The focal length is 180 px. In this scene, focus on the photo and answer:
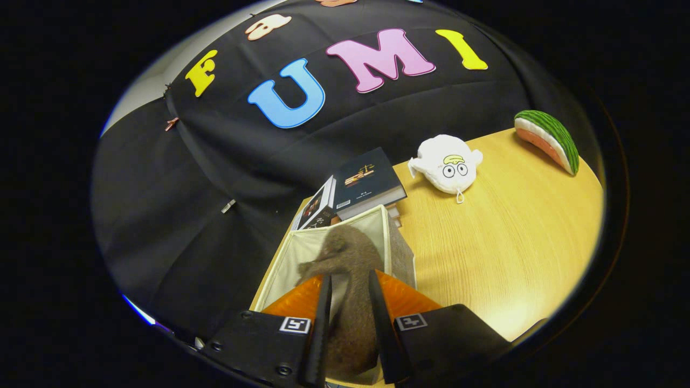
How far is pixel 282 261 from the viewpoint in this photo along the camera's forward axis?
0.259m

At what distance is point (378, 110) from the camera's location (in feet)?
1.918

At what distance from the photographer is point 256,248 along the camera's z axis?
2.828ft

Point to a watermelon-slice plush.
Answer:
(547,137)

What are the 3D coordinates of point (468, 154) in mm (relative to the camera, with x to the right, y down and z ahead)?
(282, -127, 338)

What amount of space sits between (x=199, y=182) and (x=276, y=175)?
0.461m

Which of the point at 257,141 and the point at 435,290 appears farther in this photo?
the point at 257,141

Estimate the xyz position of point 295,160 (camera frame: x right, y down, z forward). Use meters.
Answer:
(-0.235, -0.204, 0.731)

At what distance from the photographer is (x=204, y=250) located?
0.610 meters

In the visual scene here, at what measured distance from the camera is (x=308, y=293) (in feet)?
0.347

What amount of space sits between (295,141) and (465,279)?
762 mm

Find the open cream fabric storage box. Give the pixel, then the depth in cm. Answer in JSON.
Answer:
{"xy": [294, 253], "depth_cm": 28.3}

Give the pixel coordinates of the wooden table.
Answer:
(512,242)

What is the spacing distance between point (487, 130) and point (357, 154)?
631mm

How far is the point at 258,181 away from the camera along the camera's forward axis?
2.638ft

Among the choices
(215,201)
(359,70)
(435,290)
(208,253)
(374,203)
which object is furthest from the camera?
(215,201)

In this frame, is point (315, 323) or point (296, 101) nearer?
point (315, 323)

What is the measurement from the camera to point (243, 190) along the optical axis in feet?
2.659

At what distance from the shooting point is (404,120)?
603mm

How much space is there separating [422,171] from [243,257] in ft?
3.062

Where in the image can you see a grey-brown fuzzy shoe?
(347,258)

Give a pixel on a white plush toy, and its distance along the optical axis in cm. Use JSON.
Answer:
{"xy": [447, 161], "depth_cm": 35.0}
